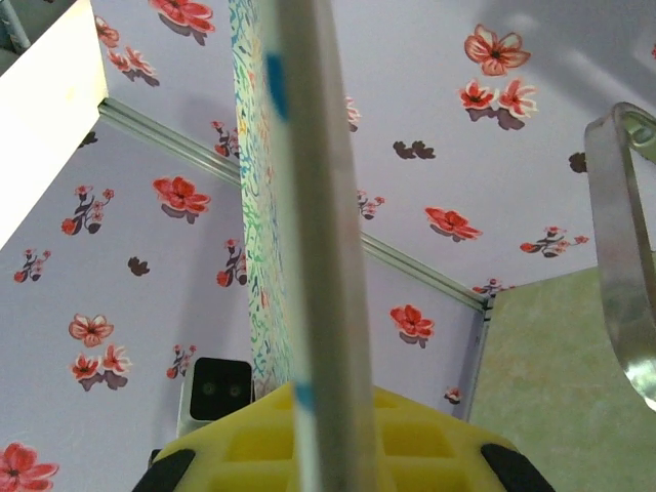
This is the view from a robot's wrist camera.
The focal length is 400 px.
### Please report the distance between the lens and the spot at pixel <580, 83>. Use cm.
around 43.9 cm

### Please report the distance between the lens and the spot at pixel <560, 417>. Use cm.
around 62.9 cm

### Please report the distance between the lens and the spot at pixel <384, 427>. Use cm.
around 7.0 cm

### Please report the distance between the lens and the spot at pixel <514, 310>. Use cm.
around 84.1 cm

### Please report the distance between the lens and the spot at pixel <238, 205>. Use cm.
around 85.1 cm

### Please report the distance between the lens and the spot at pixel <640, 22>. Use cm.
around 37.1 cm

